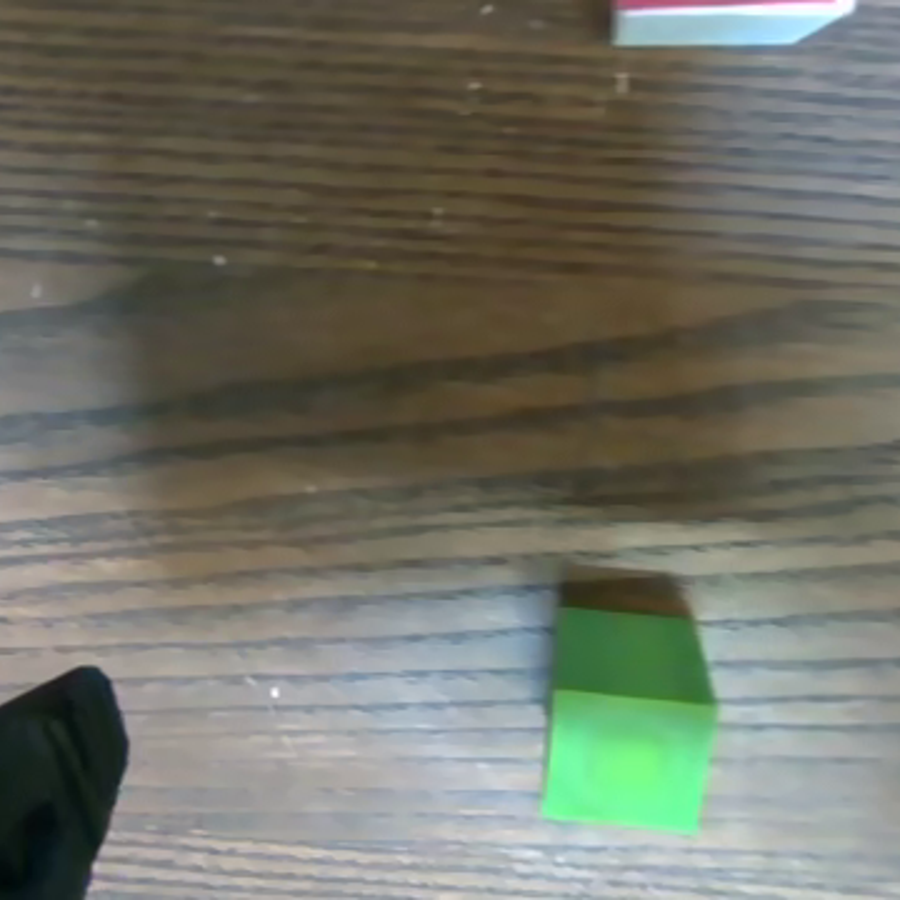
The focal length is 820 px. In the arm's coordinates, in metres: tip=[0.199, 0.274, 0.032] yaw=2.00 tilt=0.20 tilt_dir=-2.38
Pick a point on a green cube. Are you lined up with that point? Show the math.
Green cube: pixel (631, 683)
Spot straight below the gripper: (543, 543)
Error right in the picture ≈ 0.016 m
Error up in the picture ≈ -0.014 m
Picture right, in the arm's axes = (cos(yaw), sin(yaw)) = (cos(2.00), sin(2.00)) = (-0.416, 0.909)
Picture up, in the arm's axes = (-sin(yaw), cos(yaw)) = (-0.909, -0.416)
Move = error right · picture right + error up · picture up = 0.016 · (-0.416, 0.909) + (-0.014) · (-0.909, -0.416) = (0.006, 0.020) m
New position = tip + move = (0.199, 0.274) + (0.006, 0.020) = (0.205, 0.294) m
Distance to move = √(0.006² + 0.020²) = 0.021 m
Lined up (within 0.02 m)? 0.021 ≥ 0.02, so no
